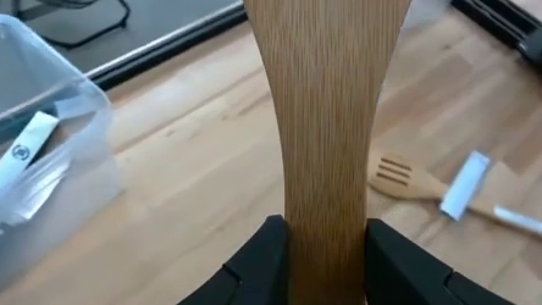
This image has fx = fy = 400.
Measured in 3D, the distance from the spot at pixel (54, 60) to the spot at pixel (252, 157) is 24 centimeters.
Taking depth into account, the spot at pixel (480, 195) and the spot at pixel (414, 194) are 9 centimeters apart.
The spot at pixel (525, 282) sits 44 centimeters from the camera.
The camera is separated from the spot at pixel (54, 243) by 42 centimeters.
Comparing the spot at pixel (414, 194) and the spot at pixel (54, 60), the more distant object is the spot at pixel (414, 194).
